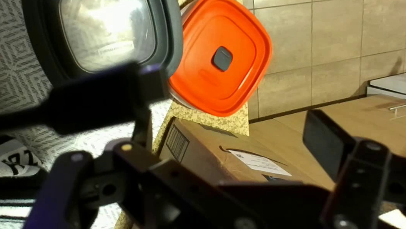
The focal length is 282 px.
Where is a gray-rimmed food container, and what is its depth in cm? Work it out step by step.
Position in the image: (103, 25)
Edge pixels: (25, 21), (179, 9)
Span in the image = √((179 - 25)² + (21 - 9)²) = 154 px
Real span ≈ 17.8 cm
Distance from the camera = focal length × real span / span in the image = 282 × 17.8 / 154 = 32.6 cm
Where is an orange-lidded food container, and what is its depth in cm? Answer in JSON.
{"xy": [212, 32], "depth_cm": 40.9}
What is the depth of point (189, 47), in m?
0.397
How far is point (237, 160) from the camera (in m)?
0.343
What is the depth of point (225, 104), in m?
0.446
